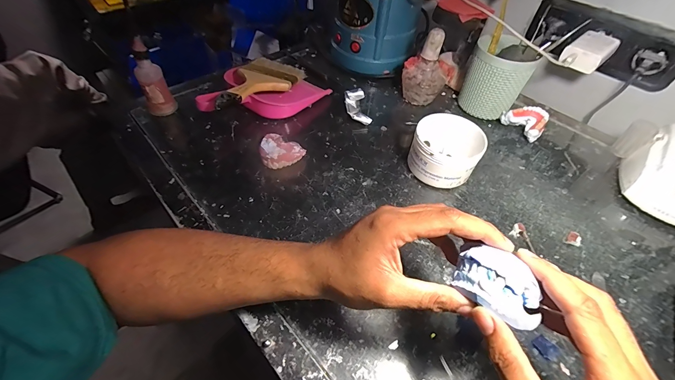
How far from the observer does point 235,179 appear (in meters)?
0.405

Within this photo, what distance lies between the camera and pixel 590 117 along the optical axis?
53.4 centimetres

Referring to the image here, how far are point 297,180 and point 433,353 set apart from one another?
258mm

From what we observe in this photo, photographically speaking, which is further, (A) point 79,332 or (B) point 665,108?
(B) point 665,108

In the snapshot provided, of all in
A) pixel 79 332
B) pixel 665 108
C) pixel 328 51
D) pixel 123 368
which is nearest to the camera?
pixel 79 332

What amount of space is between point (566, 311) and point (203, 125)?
0.496 meters

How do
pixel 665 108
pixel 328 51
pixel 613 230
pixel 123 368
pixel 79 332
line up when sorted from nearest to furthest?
pixel 79 332 < pixel 613 230 < pixel 665 108 < pixel 328 51 < pixel 123 368

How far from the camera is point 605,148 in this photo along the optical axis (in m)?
0.493

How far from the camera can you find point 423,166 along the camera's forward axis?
40.6cm

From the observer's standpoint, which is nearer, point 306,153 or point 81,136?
point 306,153

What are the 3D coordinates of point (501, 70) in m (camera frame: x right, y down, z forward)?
(0.245, -0.178, 0.455)

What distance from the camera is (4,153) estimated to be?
0.851 meters

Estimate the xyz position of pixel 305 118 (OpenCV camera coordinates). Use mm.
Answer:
(-56, -122, 516)

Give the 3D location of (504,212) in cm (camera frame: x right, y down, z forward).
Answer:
(22.1, 2.9, 40.4)

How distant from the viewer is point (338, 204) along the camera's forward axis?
39.4cm

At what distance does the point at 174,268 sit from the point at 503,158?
1.523ft

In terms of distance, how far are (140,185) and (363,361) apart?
1224 millimetres

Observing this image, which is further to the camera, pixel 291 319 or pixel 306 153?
pixel 306 153

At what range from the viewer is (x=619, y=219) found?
1.334 ft

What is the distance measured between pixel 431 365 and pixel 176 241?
267 mm

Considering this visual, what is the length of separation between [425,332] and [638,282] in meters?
0.264

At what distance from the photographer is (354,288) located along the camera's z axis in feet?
0.756

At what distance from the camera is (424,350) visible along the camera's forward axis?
11.40 inches
